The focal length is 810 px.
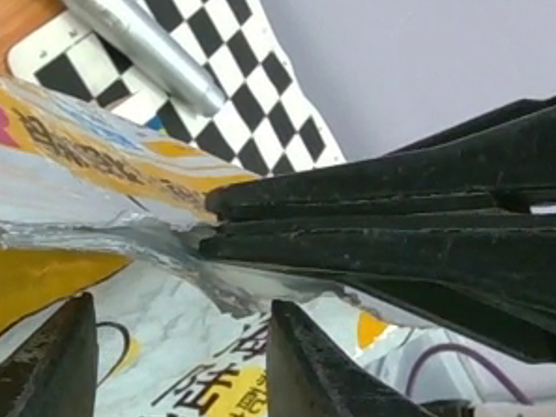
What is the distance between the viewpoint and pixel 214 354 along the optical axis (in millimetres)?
223

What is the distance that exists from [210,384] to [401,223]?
129 mm

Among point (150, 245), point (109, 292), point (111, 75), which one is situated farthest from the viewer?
point (111, 75)

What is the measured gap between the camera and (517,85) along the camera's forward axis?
77.0 centimetres

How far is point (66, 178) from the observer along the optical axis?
0.455ft

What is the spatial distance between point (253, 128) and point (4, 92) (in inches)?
21.35

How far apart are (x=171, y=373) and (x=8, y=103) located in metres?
0.10

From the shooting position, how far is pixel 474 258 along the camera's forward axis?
4.77 inches

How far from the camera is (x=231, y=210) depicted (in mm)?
139

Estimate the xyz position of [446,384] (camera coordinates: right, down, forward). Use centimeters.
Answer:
(12.8, 13.6, 64.2)

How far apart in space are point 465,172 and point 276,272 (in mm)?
34

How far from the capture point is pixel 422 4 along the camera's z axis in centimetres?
75.2

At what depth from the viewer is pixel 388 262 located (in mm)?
126

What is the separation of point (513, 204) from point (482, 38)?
2.182ft

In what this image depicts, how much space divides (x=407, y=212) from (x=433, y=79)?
686 mm

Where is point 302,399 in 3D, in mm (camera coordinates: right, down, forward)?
(3, 25, 105)

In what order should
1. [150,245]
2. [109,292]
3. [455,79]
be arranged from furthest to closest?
[455,79] > [109,292] > [150,245]

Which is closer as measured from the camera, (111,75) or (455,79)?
(111,75)

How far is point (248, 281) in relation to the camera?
0.469ft

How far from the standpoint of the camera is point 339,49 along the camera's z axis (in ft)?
2.63

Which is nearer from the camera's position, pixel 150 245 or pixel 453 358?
pixel 150 245

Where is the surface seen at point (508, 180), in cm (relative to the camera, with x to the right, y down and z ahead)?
(3.3, -0.4, 12.2)

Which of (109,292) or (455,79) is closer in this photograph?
(109,292)
